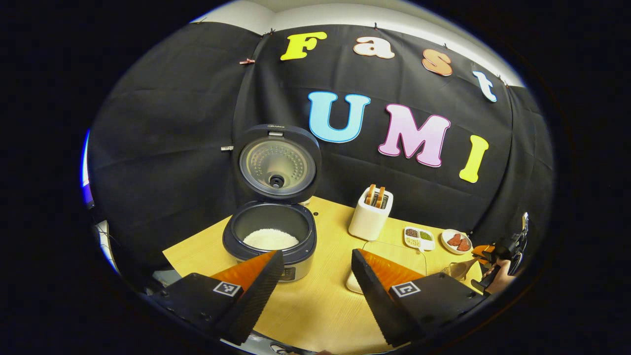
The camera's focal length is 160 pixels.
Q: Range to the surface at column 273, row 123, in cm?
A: Its depth is about 86.0 cm.
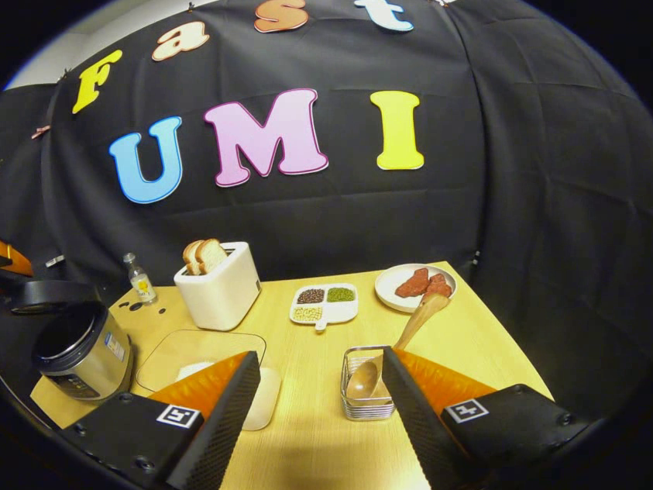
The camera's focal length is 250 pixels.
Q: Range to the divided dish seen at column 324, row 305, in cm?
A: Its depth is about 55.6 cm.
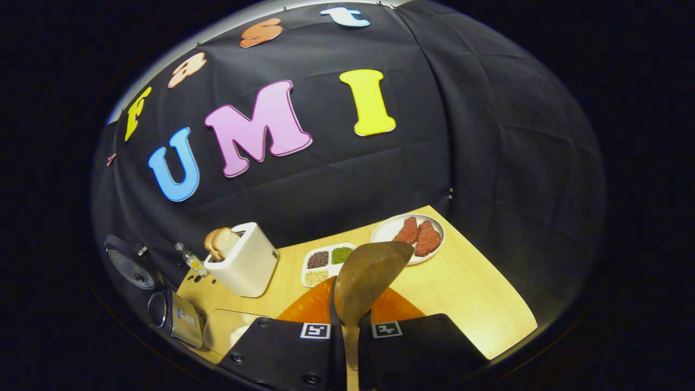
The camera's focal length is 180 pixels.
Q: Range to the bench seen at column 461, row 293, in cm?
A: Its depth is about 24.6 cm.
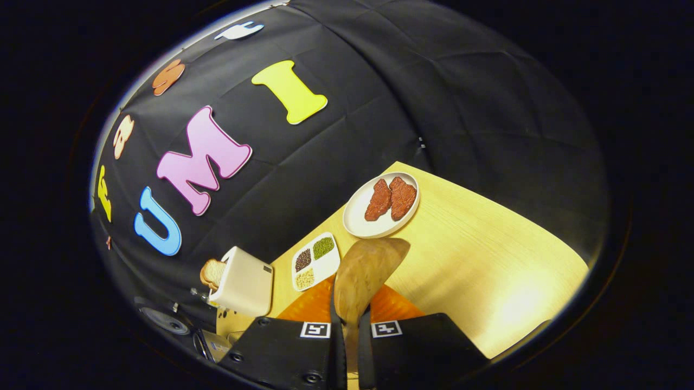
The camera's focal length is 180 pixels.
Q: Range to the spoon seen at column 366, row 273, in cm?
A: Its depth is about 8.7 cm.
